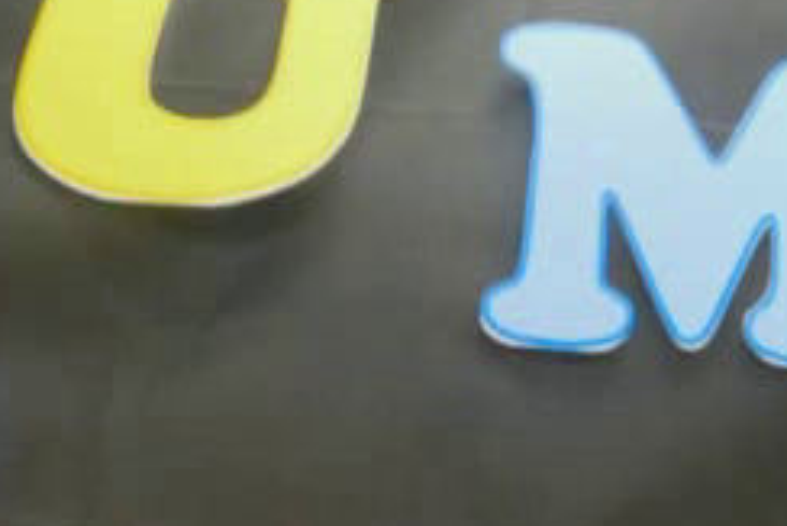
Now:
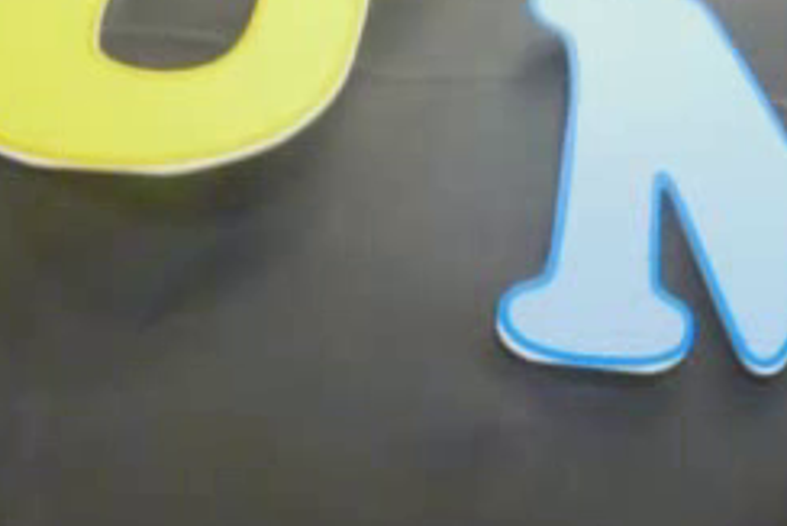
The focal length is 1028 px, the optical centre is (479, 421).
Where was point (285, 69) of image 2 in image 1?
[306, 115]
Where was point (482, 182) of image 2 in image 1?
[467, 198]
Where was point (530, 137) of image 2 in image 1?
[504, 161]
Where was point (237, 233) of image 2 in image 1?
[274, 246]
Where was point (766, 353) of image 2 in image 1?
[692, 334]
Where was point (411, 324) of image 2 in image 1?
[415, 316]
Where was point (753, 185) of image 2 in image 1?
[683, 198]
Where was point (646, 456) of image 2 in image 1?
[601, 417]
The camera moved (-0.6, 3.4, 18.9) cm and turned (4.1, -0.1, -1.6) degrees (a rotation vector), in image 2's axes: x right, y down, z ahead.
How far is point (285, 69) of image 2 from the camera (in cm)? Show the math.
Same point in image 1: (306, 115)
Lens distortion: too large to triangulate
Estimated depth ≈ 66.6 cm
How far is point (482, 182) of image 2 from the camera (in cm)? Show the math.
Same point in image 1: (467, 198)
Lens distortion: too large to triangulate
Estimated depth ≈ 66.4 cm
